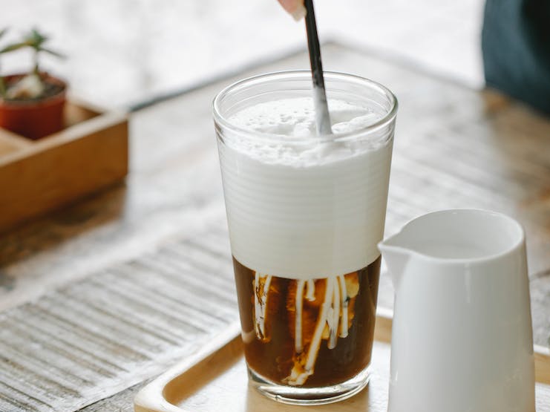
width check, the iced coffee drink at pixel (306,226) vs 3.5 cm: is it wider Yes
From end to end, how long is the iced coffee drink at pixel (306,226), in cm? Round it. Approximately 15 cm
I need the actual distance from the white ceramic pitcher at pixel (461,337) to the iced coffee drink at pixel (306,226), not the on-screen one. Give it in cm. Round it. Approximately 9 cm
